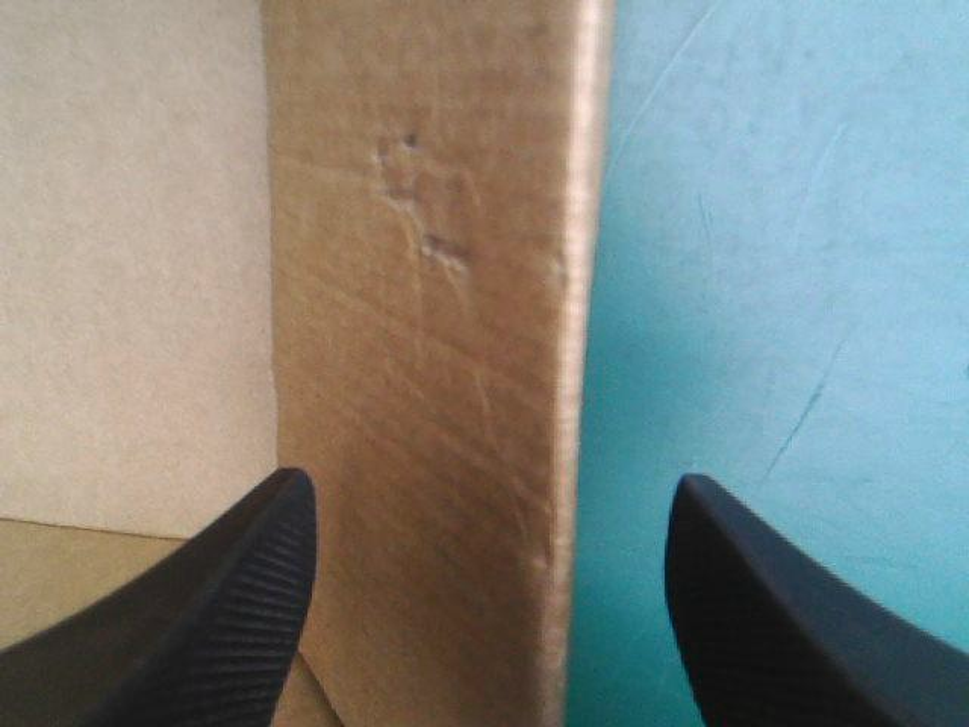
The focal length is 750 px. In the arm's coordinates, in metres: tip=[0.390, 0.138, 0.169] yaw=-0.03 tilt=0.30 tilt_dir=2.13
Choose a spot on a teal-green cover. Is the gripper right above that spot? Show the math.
Teal-green cover: at (778, 324)
Going straight down, the gripper lands at: (536, 413)
Gap right in the picture ≈ 0.061 m
Gap up in the picture ≈ 0.027 m
Picture right, in the arm's axes = (cos(yaw), sin(yaw)) = (cos(-0.03), sin(-0.03)) = (1.000, -0.030)
Picture up, in the arm's axes = (-sin(yaw), cos(yaw)) = (0.030, 1.000)
Move = gap right × picture right + gap up × picture up = 0.061 × (1.000, -0.030) + 0.027 × (0.030, 1.000) = (0.062, 0.025) m
Target = tip + move = (0.390, 0.138) + (0.062, 0.025) = (0.452, 0.163) m
Length of the move = √(0.062² + 0.025²) = 0.067 m
Lined up (within 0.02 m)? 0.067 ≥ 0.02, so no
